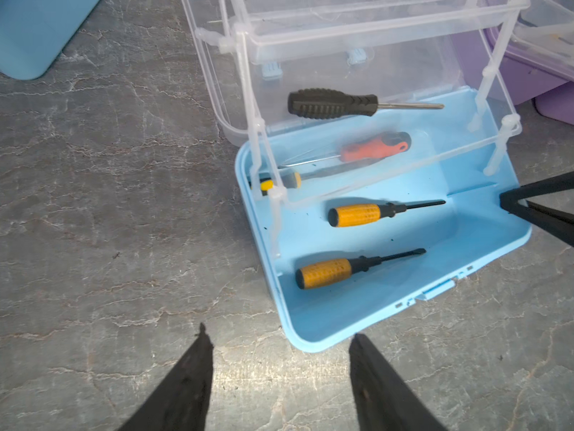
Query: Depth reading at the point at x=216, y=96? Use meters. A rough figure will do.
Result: 0.25 m
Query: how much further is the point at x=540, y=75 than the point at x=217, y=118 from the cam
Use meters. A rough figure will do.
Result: 0.07 m
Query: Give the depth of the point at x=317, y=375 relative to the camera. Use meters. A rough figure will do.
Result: 0.24 m
